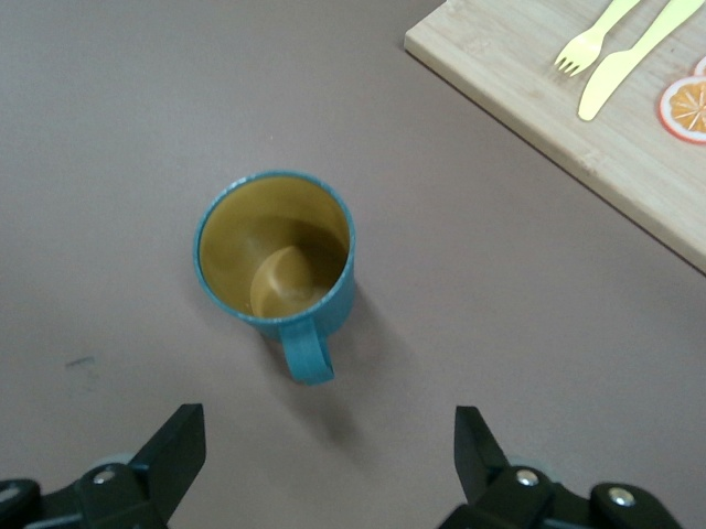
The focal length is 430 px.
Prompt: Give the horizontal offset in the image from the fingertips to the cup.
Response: 45 mm left

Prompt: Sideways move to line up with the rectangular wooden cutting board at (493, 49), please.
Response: 125 mm right

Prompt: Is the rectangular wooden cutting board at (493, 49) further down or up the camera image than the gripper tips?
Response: up

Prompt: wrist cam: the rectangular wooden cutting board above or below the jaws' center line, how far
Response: 229 mm up

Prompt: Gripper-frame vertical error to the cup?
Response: 72 mm up

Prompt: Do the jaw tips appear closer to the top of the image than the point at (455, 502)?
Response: yes

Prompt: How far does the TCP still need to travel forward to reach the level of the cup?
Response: 139 mm

